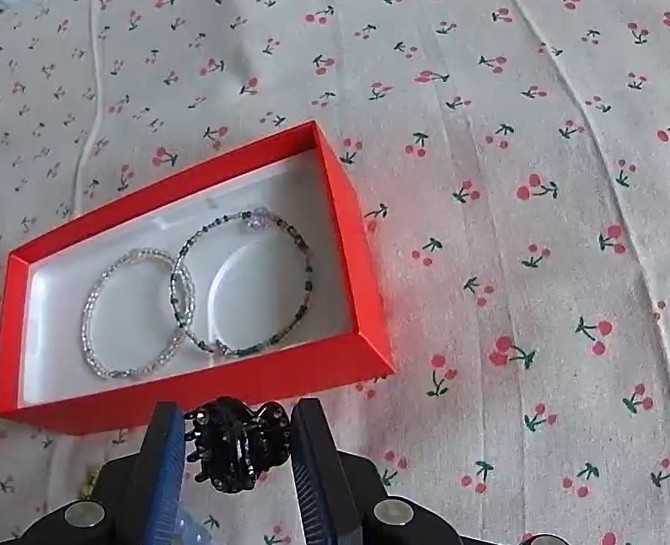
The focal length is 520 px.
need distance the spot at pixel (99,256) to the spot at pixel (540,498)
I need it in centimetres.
22.6
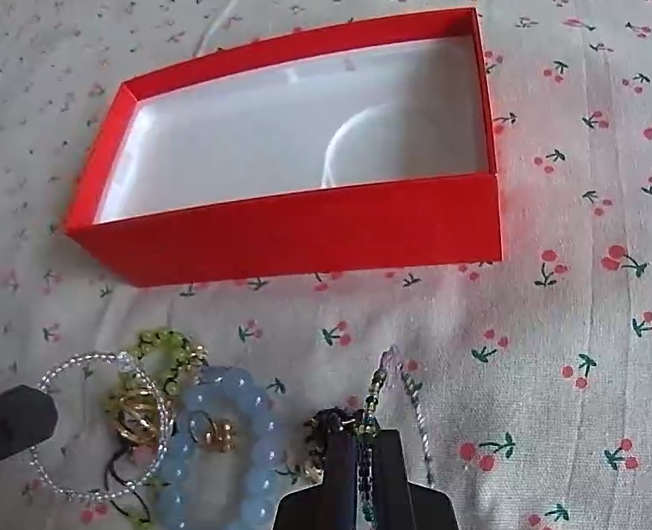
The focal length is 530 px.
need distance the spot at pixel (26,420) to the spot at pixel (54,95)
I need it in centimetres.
30.2
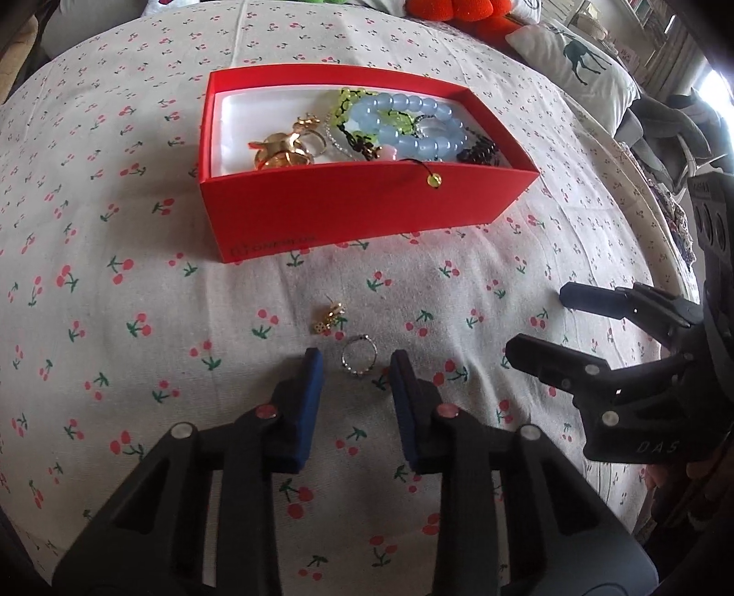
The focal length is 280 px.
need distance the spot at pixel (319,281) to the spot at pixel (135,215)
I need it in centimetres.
10.7
